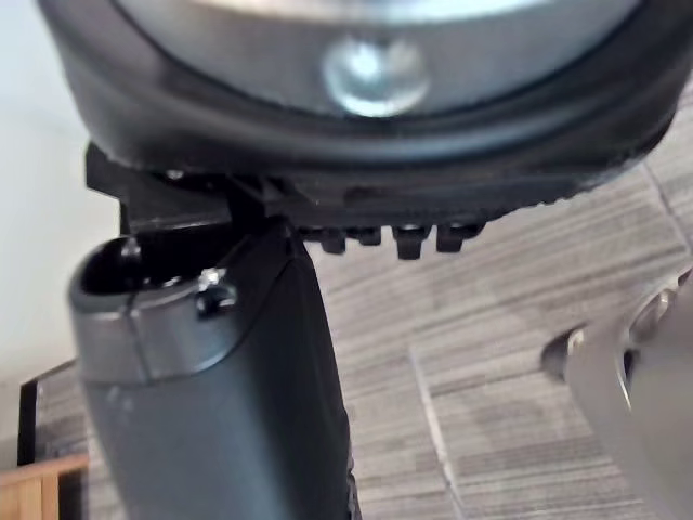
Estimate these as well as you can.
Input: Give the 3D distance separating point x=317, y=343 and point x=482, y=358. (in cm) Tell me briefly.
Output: I get 55.4 cm.
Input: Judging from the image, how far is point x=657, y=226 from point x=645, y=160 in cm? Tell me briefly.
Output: Just about 10.0 cm.
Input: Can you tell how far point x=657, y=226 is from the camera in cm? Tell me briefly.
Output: The depth is 46.9 cm.
